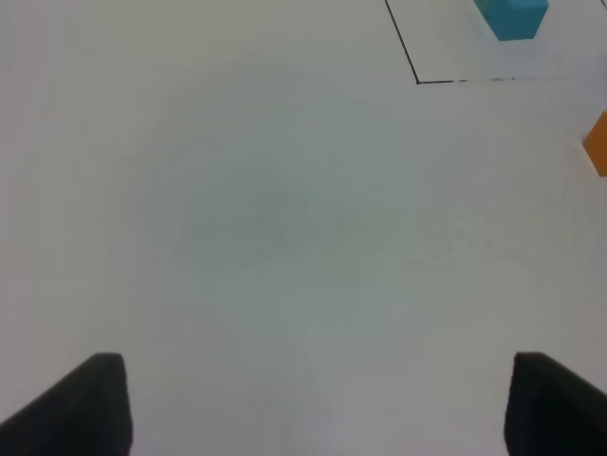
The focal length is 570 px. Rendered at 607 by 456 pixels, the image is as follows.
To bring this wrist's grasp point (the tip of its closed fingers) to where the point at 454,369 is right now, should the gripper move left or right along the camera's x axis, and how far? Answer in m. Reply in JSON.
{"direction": "right", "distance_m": 0.086}

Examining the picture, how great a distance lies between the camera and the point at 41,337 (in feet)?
1.14

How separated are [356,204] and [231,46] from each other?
22.3 cm

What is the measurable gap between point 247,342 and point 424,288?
0.12m

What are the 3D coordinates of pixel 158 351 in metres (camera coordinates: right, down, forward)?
(-0.090, 0.072, 0.347)

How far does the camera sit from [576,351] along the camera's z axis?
368mm

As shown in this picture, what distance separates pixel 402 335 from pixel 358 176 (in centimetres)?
14.2

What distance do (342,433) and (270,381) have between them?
51 millimetres

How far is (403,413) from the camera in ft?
1.10

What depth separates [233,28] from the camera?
0.57 m

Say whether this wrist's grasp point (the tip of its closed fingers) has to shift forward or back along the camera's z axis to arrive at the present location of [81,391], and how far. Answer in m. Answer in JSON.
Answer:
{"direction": "back", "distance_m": 0.024}

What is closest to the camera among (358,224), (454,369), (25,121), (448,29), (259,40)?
(454,369)

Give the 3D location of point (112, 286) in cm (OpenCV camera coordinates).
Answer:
(-12.7, 3.5, 37.4)

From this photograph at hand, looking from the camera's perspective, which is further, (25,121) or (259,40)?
(259,40)

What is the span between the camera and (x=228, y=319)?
36.4cm

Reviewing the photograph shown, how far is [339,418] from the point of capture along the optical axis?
1.081ft

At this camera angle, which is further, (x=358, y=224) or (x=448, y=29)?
(x=448, y=29)

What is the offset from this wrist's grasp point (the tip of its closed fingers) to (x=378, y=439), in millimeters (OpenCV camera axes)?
(36, 86, 200)

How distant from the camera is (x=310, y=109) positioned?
0.50 meters

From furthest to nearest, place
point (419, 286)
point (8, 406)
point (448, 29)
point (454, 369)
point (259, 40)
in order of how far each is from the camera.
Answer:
point (448, 29)
point (259, 40)
point (419, 286)
point (454, 369)
point (8, 406)

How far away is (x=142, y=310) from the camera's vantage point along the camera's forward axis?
1.195 feet

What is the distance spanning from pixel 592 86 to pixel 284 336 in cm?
40.1

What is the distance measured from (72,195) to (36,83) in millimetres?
139

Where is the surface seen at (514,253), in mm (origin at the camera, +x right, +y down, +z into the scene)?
(148, 15, 416)

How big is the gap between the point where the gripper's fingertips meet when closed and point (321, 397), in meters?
0.22

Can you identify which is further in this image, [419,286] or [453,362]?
[419,286]

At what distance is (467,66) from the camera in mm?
559
